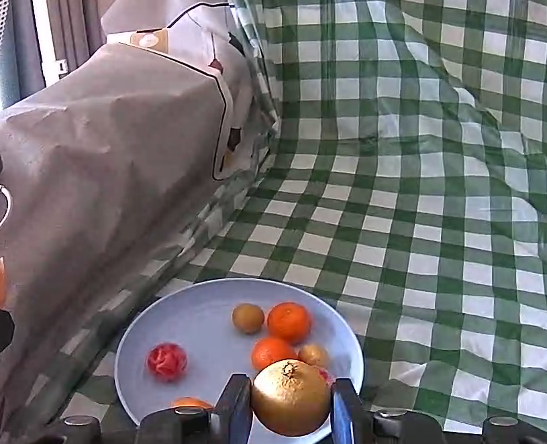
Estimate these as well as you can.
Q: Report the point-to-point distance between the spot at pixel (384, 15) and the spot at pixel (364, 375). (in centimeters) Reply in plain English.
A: approx 48.5 centimetres
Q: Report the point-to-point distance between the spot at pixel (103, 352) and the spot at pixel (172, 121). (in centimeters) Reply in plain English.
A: approx 27.5 centimetres
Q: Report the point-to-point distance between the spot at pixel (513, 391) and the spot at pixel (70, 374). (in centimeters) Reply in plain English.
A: approx 37.0 centimetres
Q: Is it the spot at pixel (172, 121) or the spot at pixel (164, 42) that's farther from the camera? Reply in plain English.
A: It would be the spot at pixel (164, 42).
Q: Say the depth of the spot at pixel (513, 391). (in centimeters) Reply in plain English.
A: Depth: 37.4 centimetres.
